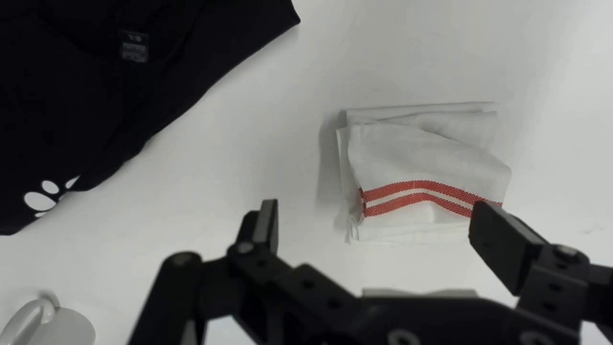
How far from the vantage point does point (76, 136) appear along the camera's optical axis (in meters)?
0.311

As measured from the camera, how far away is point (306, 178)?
37.2 centimetres

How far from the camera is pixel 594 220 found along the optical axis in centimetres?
38.5

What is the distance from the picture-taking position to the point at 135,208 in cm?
39.6

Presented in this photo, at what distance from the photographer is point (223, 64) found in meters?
0.298

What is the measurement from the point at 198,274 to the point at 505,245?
11.2 cm

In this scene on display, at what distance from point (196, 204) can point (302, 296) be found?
12.85 inches

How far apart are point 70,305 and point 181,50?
0.389m

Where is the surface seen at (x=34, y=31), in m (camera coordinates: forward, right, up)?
(0.282, -0.218, 0.113)

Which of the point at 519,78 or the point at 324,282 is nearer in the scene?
the point at 324,282

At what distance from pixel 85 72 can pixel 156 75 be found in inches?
2.25

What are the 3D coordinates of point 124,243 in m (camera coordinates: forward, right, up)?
(0.417, -0.215, -0.084)

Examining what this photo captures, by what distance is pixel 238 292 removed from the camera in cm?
11.4

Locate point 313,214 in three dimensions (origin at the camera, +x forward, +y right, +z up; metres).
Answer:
(0.391, 0.009, -0.047)

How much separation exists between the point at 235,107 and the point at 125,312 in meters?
0.325

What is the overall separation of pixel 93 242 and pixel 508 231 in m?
0.441

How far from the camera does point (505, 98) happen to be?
0.332 metres

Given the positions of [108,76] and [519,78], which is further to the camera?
[519,78]

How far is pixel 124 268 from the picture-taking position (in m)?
0.434

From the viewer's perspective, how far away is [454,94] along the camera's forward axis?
33.2 centimetres

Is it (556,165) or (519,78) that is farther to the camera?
(556,165)

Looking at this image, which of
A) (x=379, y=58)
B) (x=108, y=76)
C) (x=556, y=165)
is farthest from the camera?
(x=556, y=165)

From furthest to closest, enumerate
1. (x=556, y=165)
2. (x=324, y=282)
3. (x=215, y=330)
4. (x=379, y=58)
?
(x=215, y=330) → (x=556, y=165) → (x=379, y=58) → (x=324, y=282)
